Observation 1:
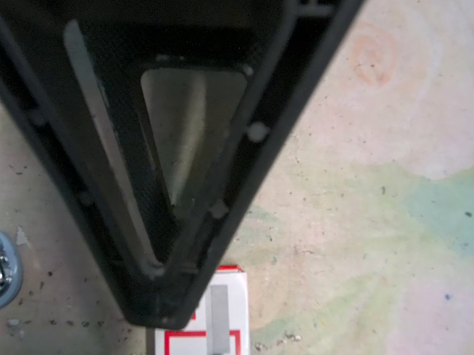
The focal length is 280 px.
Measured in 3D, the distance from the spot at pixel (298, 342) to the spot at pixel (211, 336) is 1.4 inches.
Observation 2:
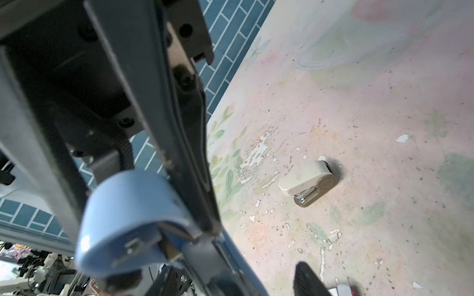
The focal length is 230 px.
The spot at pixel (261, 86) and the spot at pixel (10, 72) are 21.1 inches apart.
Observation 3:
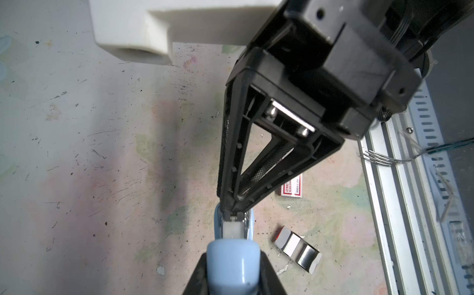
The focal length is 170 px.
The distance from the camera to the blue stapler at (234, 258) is 2.7 inches.
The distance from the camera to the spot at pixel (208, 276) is 2.7 inches.
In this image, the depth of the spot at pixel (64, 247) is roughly 8.6 inches.
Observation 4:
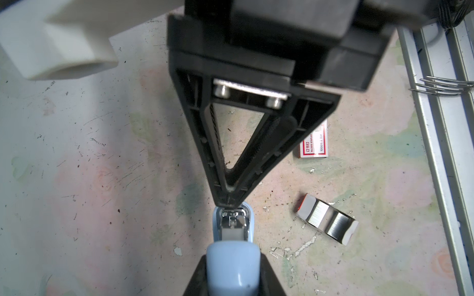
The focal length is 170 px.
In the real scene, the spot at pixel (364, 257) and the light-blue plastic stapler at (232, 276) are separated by 7.9 inches, point to point.
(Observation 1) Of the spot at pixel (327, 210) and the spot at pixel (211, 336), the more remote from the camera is the spot at pixel (327, 210).
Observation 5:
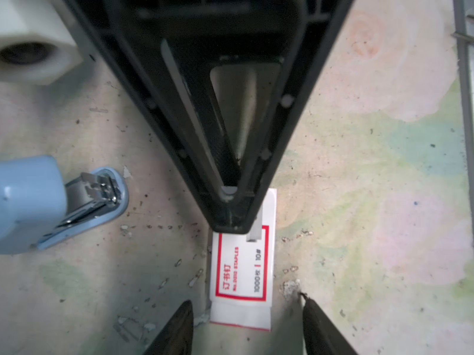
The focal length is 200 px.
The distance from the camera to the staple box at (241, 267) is 3.9 inches.
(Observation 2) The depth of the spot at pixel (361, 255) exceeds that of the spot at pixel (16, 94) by 7.0 inches.
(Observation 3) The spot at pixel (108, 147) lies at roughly 10.2 inches from the camera.
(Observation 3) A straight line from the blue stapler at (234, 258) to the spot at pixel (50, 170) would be 13.1 inches long.
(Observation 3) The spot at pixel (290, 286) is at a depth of 8.5 inches.
